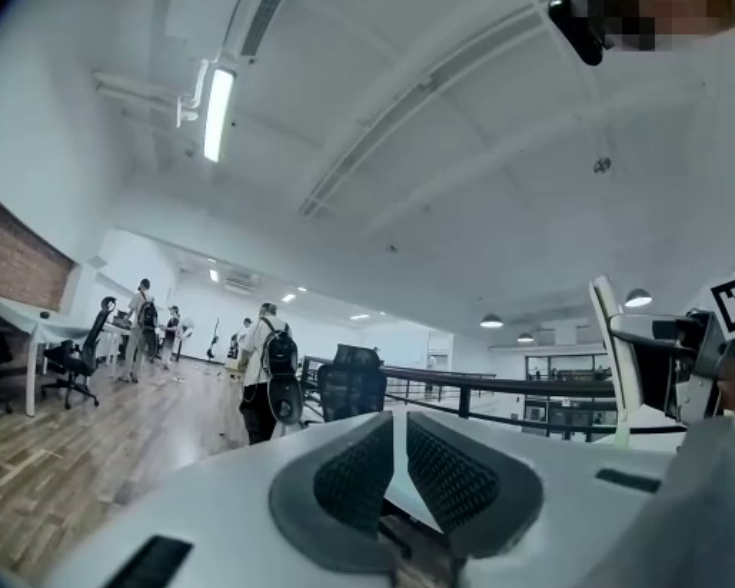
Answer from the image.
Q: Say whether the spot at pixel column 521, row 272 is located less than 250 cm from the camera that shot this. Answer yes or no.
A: no
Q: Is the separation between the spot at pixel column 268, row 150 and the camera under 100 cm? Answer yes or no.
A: no
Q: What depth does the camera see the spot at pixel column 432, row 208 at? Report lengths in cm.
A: About 328 cm.
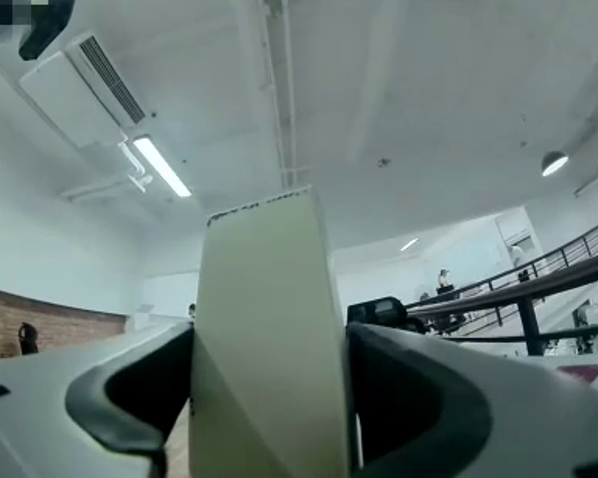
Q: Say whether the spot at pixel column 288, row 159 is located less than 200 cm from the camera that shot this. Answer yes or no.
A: no
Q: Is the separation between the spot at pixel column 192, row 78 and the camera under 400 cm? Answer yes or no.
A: yes
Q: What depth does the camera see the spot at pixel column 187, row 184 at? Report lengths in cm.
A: About 270 cm.
